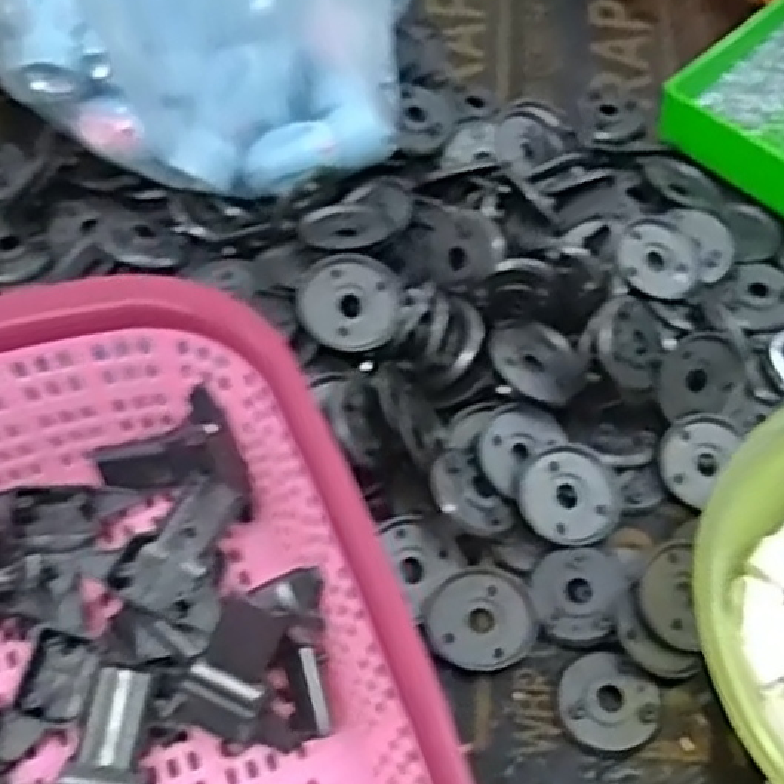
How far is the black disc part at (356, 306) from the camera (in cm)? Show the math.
Endpoints: (295, 304), (404, 304)
Real span ~ 4.7 cm
Apparent span = 404 - 295 = 109 px
Focal length ~ 1010 px
Depth = focal length * real span / apparent span = 1010 * 4.7 / 109 = 43.6 cm
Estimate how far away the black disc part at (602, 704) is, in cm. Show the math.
Endpoints: (555, 704), (661, 704)
Real span ~ 4.1 cm
Apparent span = 661 - 555 = 106 px
Depth = focal length * real span / apparent span = 1010 * 4.1 / 106 = 39.1 cm
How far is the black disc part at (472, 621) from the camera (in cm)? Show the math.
Endpoints: (422, 622), (535, 622)
Real span ~ 4.5 cm
Apparent span = 535 - 422 = 113 px
Depth = focal length * real span / apparent span = 1010 * 4.5 / 113 = 40.2 cm
